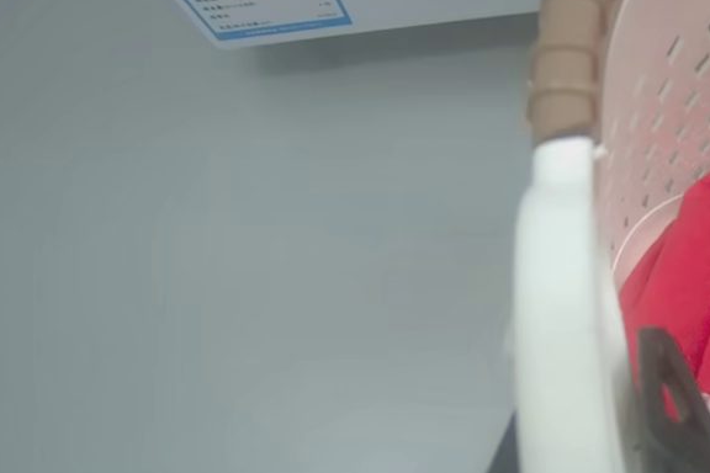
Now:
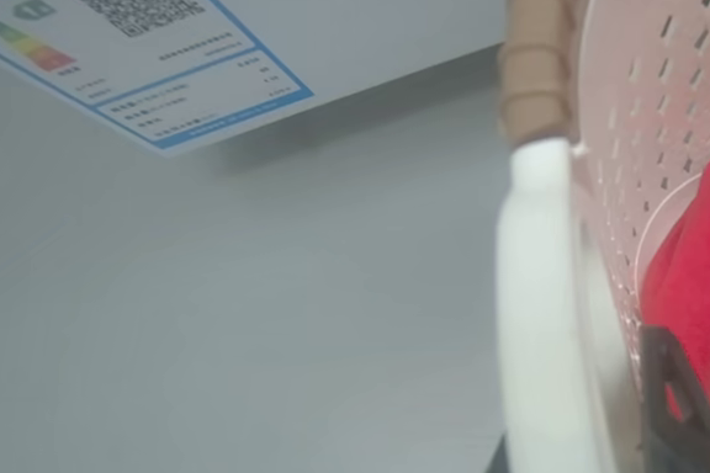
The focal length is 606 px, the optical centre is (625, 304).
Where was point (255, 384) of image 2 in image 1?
[252, 244]
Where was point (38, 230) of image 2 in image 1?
[90, 88]
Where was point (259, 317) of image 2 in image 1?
[266, 191]
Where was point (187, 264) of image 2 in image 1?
[214, 139]
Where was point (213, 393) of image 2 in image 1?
[215, 244]
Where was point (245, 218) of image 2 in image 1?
[270, 112]
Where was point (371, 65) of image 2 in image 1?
[402, 12]
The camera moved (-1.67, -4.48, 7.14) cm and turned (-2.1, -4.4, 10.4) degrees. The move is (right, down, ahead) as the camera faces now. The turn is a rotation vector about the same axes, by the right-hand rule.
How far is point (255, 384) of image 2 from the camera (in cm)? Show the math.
In image 1: (252, 244)
Lens distortion: small
Corrected for the turn = (252, 244) rotated by (2.1, 4.4, -10.4) degrees = (306, 286)
Disparity in y = 286 - 384 = -98 px
Pixels from centre = 286 - 304 = -18 px
Depth = (focal length · move down - pixels from centre · move ahead) / disparity = (606 · (-4.48) - (-18) · 7.14) / (-98) = (-2714.88 - (-128.52)) / (-98) = -2586.36 / (-98) = 26.4 cm
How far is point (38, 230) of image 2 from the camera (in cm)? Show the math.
In image 1: (90, 88)
Lens distortion: too large to triangulate
Estimated depth ≈ 26.8 cm
